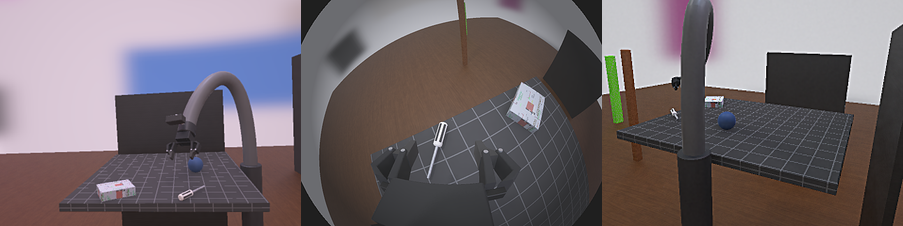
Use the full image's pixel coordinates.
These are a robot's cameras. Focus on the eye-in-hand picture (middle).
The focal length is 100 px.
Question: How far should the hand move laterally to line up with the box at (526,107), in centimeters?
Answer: Right: 19.7 centimeters

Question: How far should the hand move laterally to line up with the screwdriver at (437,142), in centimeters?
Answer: Left: 2.4 centimeters

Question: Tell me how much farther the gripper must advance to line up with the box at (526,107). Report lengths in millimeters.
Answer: About 112 millimeters

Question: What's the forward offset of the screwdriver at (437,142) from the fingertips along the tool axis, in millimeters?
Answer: About 90 millimeters

